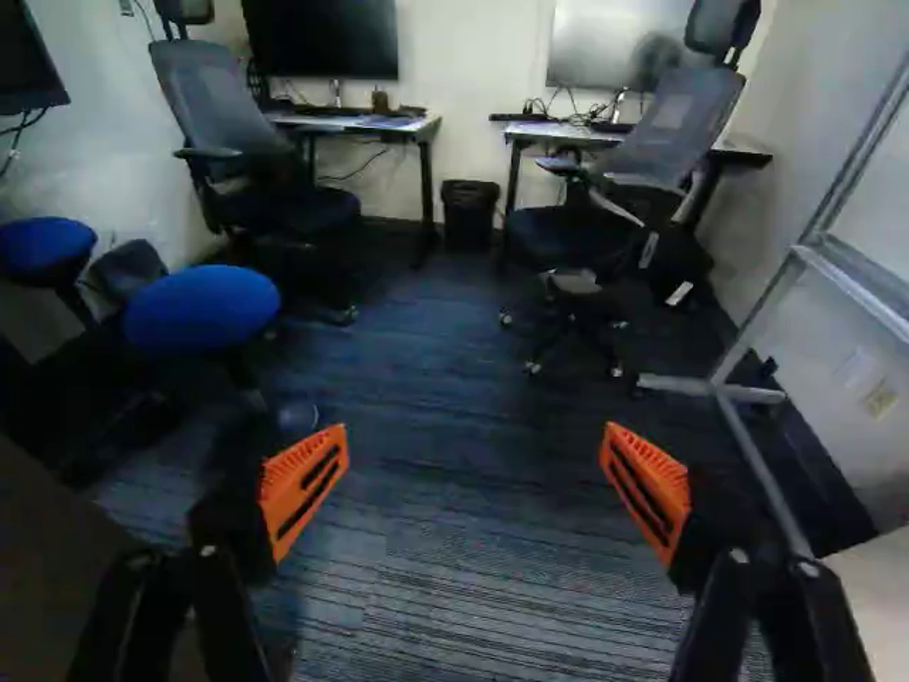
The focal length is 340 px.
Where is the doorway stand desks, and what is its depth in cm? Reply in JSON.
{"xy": [369, 124], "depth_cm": 170.3}
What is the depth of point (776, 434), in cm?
122.3
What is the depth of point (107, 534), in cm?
32.4
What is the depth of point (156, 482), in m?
1.011
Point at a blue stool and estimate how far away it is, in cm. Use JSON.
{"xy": [202, 307], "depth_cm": 76.0}
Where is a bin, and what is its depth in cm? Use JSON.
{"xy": [469, 215], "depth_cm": 218.2}
